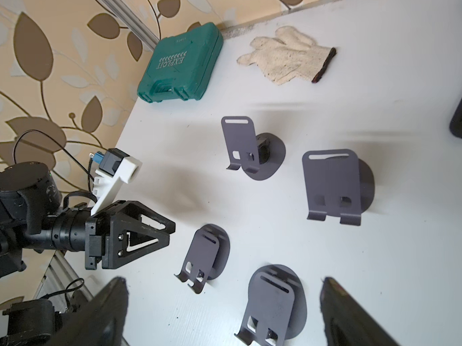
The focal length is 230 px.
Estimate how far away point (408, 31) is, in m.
0.34
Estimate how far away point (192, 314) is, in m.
0.37
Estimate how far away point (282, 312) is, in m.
0.28
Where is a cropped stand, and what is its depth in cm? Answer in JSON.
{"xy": [256, 153], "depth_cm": 34.2}
